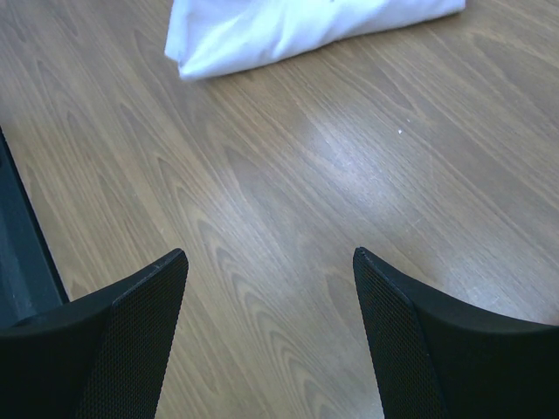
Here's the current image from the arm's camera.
the spot at <438, 338> depth value ... 3 inches
the spot at <458, 101> depth value ... 10 inches
the spot at <378, 246> depth value ... 11 inches
the spot at <517, 85> depth value ... 10 inches
the spot at <178, 142> depth value ... 14 inches
the spot at <495, 78> depth value ... 10 inches
distance camera to the spot at <501, 74> ... 10 inches
